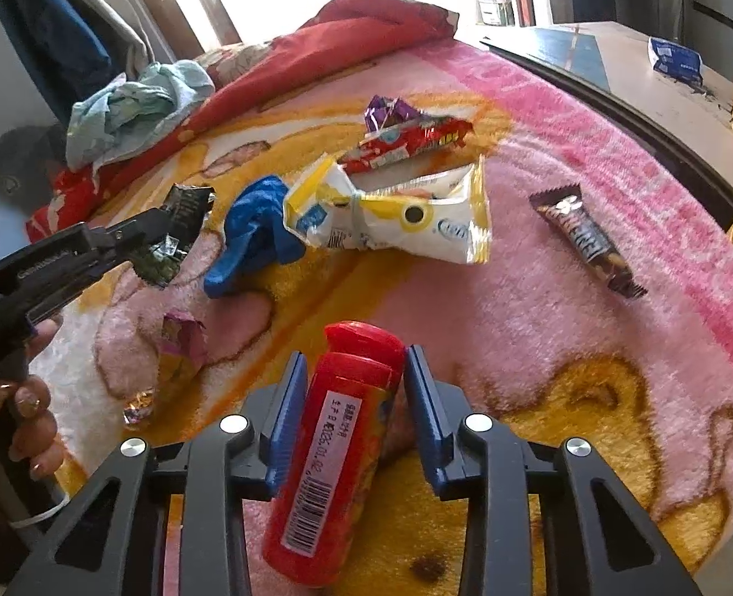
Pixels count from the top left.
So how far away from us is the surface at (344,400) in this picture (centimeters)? About 10.5 centimeters from the camera.
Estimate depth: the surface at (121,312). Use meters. 0.226 meters from the camera.
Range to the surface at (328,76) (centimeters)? Its depth is about 37.5 centimeters.
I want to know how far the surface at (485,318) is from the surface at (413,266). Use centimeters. It's about 4.7 centimeters.
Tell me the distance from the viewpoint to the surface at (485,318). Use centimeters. Depth: 14.6 centimeters.
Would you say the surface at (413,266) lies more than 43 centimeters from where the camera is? no
